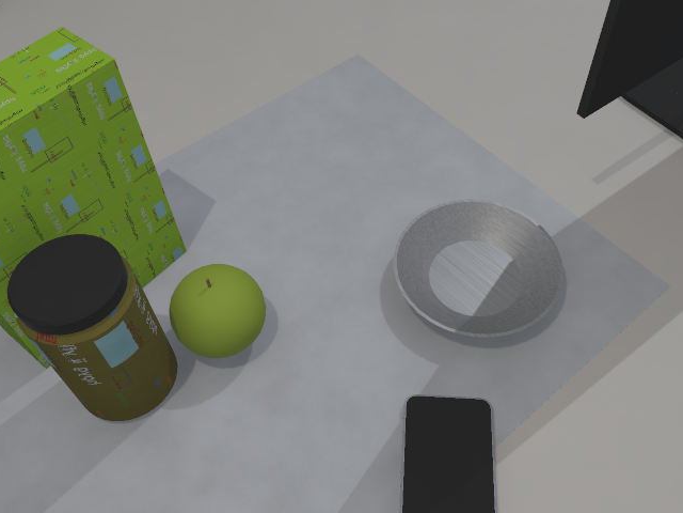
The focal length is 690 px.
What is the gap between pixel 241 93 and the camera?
0.772 metres

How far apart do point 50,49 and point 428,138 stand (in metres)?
0.374

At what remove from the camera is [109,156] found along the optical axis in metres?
0.512

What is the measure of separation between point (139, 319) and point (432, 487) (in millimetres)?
238

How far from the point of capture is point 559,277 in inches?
22.73

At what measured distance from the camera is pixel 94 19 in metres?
0.864

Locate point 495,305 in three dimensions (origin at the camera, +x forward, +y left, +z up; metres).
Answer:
(0.588, -0.133, -0.042)

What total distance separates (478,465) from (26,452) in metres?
0.340

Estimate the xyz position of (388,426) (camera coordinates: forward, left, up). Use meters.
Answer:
(0.533, -0.037, -0.131)

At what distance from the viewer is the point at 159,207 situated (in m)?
0.583

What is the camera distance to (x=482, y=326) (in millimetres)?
565

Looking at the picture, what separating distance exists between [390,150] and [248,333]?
269mm

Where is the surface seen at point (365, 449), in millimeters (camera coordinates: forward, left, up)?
(523, -18, -146)

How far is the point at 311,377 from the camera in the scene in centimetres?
56.1

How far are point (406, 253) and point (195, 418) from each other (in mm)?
221

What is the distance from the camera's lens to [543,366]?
556 millimetres

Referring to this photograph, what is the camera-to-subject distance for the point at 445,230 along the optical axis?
2.068 feet

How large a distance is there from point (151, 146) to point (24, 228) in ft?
0.853

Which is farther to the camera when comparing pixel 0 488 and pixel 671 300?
pixel 671 300
